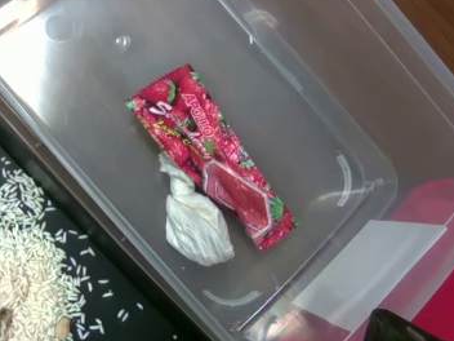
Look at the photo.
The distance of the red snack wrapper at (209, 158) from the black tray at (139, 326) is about 12 cm.
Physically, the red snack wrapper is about 13 cm in length.
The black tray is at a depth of 28 cm.
